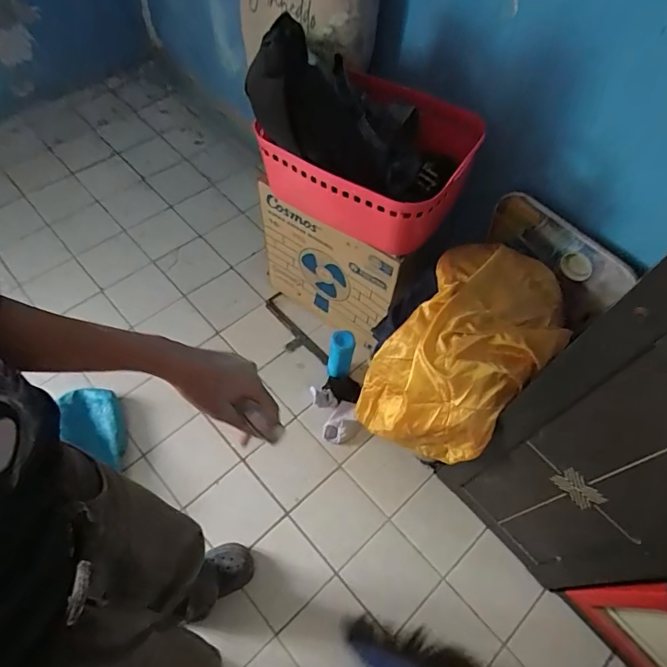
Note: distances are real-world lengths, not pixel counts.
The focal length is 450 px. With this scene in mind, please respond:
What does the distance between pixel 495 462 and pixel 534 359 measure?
0.916 feet

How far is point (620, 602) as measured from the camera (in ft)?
3.109

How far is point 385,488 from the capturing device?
1264mm

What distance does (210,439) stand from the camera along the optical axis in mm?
1332

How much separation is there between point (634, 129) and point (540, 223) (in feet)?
0.826

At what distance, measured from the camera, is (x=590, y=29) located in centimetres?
77.0

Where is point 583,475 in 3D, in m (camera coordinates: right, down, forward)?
(0.467, 0.267, 0.822)

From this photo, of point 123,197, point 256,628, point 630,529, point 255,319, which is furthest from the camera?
point 123,197

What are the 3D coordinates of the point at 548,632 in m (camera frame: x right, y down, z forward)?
(0.562, 0.781, 1.130)

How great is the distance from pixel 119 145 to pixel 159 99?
0.286 metres

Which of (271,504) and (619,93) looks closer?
(619,93)

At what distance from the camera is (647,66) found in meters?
0.775

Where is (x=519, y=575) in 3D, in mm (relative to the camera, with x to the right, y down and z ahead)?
(496, 647, 1164)

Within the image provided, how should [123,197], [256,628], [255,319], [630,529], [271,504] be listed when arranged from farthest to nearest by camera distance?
[123,197] → [255,319] → [271,504] → [256,628] → [630,529]

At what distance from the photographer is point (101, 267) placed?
1717 millimetres

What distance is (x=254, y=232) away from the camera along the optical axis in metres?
1.793

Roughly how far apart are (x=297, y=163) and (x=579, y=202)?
0.752 metres

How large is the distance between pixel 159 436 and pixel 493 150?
1.264 meters

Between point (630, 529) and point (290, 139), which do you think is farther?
point (290, 139)

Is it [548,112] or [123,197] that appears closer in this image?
[548,112]

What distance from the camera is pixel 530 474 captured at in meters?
0.946

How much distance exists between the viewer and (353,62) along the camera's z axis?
1207mm

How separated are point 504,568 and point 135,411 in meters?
1.137
